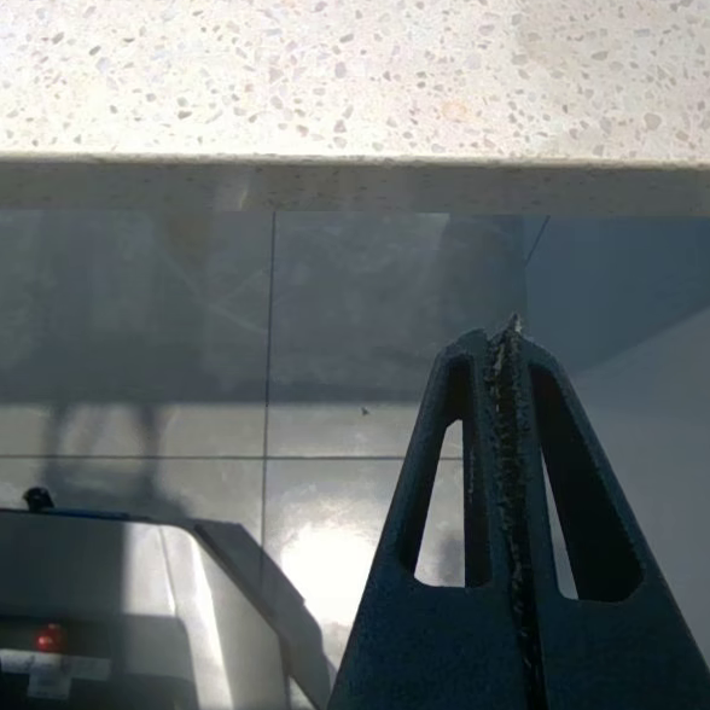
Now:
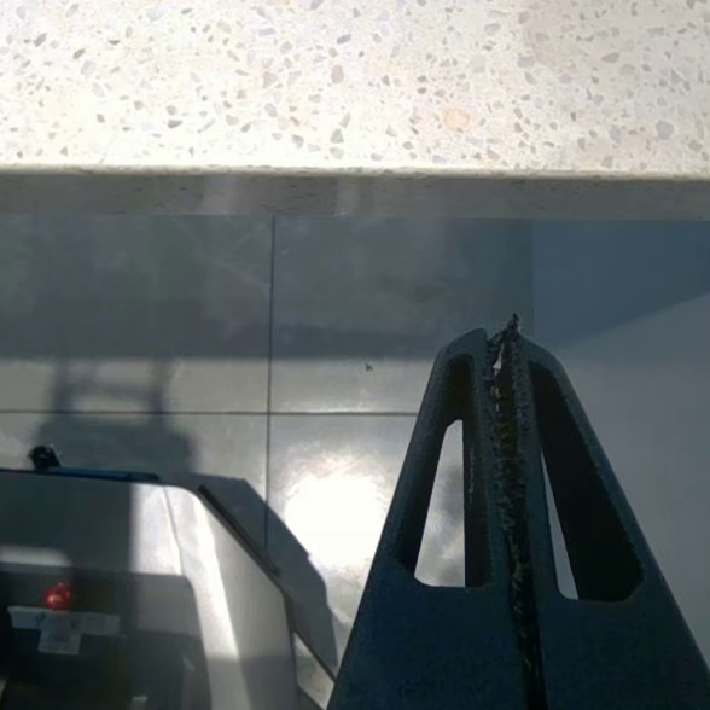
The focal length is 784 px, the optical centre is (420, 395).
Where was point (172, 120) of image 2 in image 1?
[181, 111]
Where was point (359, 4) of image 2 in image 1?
[361, 7]
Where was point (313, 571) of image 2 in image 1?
[309, 616]
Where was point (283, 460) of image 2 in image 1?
[279, 505]
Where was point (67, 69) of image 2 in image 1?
[82, 64]
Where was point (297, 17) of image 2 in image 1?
[302, 18]
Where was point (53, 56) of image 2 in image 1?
[70, 52]
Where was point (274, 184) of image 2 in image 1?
[279, 173]
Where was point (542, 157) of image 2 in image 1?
[536, 146]
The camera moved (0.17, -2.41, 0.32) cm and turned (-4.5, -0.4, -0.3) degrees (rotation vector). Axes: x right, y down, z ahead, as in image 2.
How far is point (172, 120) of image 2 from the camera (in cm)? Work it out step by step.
Match in image 1: (181, 111)
Lens distortion: small
With the camera's turn undone = (181, 111) rotated by (4.5, 0.4, 0.3) degrees = (181, 39)
Shift in y = 39 - 120 = -81 px
Pixels from centre = 39 - 395 = -356 px
Depth = (focal length * move down - pixels from centre * move ahead) / shift = (784 * (-2.41) - (-356) * 0.32) / (-81) = (-1889.44 - (-113.92)) / (-81) = -1775.52 / (-81) = 21.9 cm
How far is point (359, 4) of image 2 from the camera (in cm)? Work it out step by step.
Match in image 1: (361, 7)
Lens distortion: small
With the camera's turn undone = (361, 7) rotated by (4.5, 0.4, 0.3) degrees = (366, -73)
Shift in y = -73 - 4 = -77 px
Pixels from centre = -73 - 395 = -468 px
Depth = (focal length * move down - pixels from centre * move ahead) / shift = (784 * (-2.41) - (-468) * 0.32) / (-77) = (-1889.44 - (-149.76)) / (-77) = -1739.68 / (-77) = 22.6 cm
